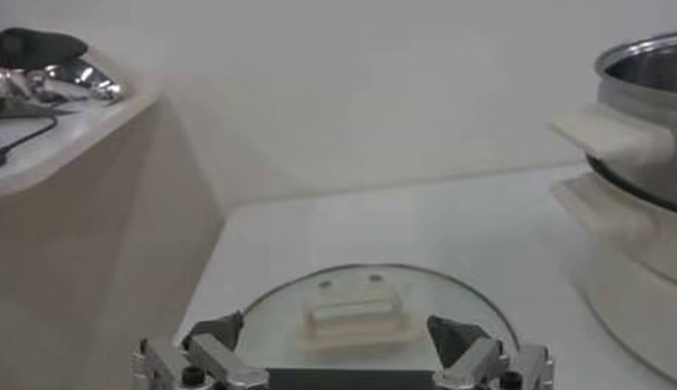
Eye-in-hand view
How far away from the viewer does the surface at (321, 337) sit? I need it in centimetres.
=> 42.1
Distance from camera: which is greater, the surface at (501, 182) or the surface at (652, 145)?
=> surface at (501, 182)
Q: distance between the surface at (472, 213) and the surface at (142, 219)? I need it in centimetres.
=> 52.9
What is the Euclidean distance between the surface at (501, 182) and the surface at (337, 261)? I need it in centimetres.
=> 28.1
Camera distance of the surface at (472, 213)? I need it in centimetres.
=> 64.0
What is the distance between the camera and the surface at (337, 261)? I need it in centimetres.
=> 58.8
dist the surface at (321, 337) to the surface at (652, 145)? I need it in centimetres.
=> 28.6
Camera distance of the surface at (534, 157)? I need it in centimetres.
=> 72.8
